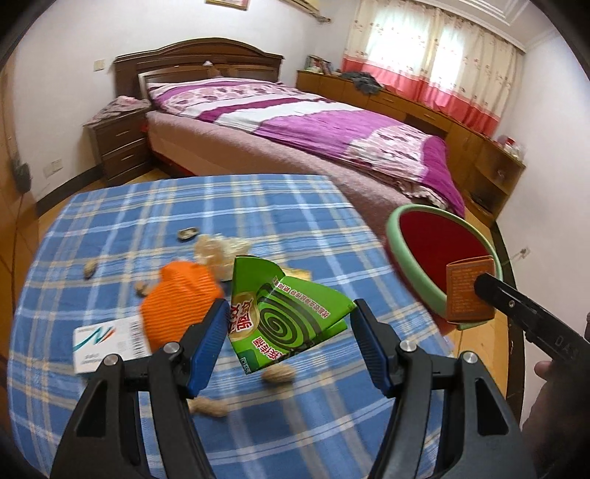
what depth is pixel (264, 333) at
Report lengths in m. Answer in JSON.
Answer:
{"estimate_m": 0.108}
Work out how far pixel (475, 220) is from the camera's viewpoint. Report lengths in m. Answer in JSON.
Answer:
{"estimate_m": 1.739}
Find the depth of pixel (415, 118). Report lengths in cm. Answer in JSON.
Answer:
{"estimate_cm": 226.2}
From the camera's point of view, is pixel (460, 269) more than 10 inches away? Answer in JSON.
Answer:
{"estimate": false}
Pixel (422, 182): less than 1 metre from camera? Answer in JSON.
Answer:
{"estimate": true}
